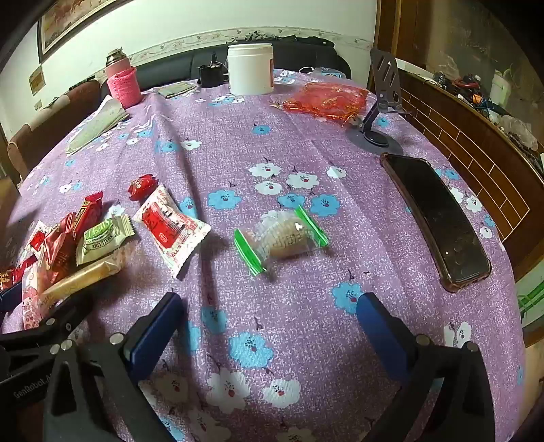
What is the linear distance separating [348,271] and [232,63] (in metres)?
0.375

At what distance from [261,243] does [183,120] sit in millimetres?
254

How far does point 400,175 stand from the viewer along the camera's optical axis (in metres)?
0.172

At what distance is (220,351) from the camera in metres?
0.094

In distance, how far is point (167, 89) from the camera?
398 mm

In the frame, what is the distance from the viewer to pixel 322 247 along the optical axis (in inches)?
5.25

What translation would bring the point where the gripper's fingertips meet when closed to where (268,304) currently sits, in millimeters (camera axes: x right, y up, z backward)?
(-1, -3, 17)

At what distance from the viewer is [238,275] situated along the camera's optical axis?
0.403 feet

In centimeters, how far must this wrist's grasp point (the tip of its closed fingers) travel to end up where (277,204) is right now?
6.5

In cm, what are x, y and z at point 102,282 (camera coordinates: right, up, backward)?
(-12.3, -3.6, -11.5)

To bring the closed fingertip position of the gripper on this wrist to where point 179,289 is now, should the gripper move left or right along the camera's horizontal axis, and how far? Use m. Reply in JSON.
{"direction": "left", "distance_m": 0.055}

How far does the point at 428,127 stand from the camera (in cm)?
63.1

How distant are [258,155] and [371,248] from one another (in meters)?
0.136

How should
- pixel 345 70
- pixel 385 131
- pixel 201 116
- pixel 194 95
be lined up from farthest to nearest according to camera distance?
pixel 345 70 > pixel 194 95 > pixel 201 116 > pixel 385 131

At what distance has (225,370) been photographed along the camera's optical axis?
0.289ft

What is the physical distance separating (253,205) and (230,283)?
0.063 meters

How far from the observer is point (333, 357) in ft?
0.299

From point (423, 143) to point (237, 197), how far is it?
27.1cm

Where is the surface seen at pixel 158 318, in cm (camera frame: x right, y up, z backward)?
(-5.1, -3.8, -8.1)

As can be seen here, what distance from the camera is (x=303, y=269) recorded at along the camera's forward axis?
12.4 cm

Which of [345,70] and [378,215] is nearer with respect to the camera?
[378,215]

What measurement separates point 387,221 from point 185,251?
0.480ft

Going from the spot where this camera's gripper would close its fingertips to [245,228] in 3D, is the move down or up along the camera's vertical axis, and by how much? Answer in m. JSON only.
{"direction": "up", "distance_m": 0.041}

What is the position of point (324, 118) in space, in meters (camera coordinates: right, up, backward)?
(0.077, 0.161, -0.251)

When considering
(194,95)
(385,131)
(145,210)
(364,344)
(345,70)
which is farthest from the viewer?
(345,70)

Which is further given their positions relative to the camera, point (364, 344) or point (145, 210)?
point (145, 210)

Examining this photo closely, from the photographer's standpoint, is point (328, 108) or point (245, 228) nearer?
point (245, 228)
